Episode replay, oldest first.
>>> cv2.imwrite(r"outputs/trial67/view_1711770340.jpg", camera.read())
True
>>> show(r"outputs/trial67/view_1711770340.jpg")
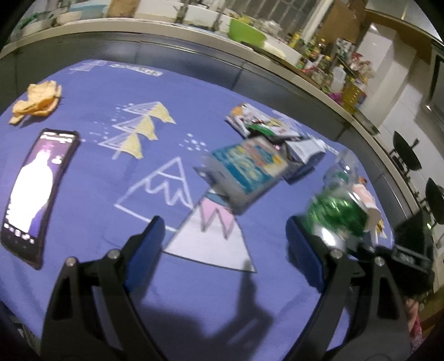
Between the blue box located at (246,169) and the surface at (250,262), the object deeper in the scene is the blue box located at (246,169).
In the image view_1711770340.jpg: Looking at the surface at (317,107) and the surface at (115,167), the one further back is the surface at (317,107).
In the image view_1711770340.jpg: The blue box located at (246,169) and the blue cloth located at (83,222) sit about 17.5 centimeters from each other.
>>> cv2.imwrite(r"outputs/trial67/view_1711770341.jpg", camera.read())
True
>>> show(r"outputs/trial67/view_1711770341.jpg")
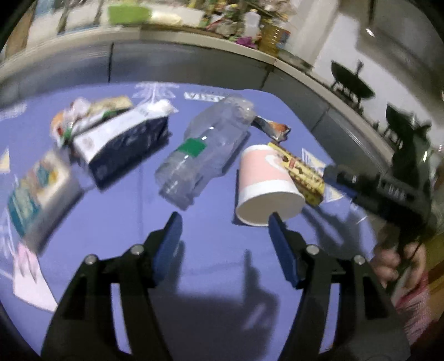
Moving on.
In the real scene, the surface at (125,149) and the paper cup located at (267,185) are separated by 14.8 centimeters, point to point.
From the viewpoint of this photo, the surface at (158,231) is 9.1 centimeters away.
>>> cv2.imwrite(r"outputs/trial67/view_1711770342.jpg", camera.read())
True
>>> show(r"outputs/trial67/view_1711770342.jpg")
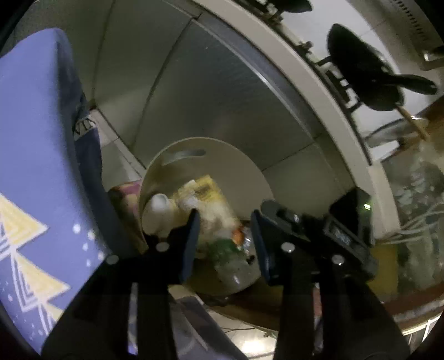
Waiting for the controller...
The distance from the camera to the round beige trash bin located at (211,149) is 25.5 centimeters.
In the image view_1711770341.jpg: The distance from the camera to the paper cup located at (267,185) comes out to 15.5 centimeters.
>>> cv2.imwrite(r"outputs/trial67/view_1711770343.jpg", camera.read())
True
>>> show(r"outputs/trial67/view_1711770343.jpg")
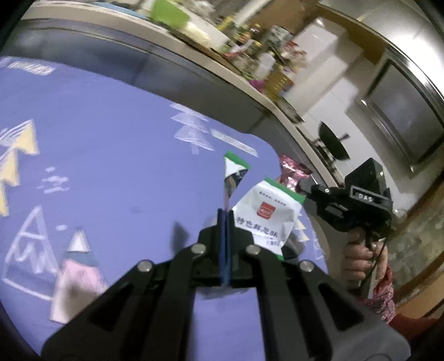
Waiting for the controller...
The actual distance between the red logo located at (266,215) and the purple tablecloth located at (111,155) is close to 20.6 centimeters.
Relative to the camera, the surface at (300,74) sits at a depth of 110.4 centimeters.
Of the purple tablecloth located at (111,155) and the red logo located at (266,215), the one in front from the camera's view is the red logo.
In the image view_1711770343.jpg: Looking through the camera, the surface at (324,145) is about 99.1 centimeters away.
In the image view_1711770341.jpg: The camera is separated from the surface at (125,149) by 15.9 centimeters.
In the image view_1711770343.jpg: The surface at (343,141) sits 109.3 centimeters from the camera.
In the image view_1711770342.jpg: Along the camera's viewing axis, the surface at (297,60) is 21.5 centimeters out.
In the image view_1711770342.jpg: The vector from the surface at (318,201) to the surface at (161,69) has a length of 51.6 centimeters.
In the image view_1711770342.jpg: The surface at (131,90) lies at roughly 43.9 centimeters from the camera.
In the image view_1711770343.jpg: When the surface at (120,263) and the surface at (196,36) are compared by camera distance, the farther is the surface at (196,36).
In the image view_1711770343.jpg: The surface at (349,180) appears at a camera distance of 17.8 centimeters.
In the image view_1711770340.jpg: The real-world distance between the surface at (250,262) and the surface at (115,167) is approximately 17.1 centimeters.
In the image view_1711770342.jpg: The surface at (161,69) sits 35.0 centimeters from the camera.
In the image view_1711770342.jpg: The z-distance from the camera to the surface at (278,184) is 40.2 centimeters.
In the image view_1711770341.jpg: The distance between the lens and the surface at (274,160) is 18.4 centimeters.
